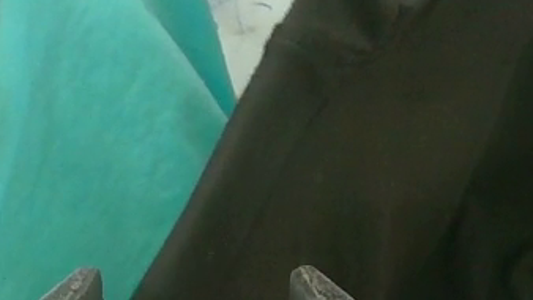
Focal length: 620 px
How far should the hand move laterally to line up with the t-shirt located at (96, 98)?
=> 5.0 centimeters left to line up with the t-shirt located at (96, 98).
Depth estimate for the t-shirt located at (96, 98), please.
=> 31.2 centimeters, roughly.
